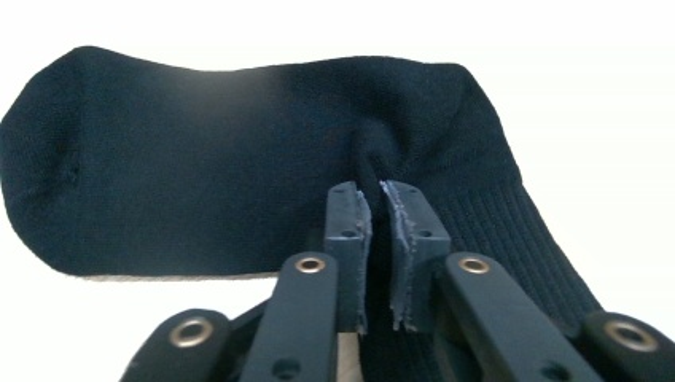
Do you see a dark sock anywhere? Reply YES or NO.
YES
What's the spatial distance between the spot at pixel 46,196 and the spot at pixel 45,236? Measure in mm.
18 mm
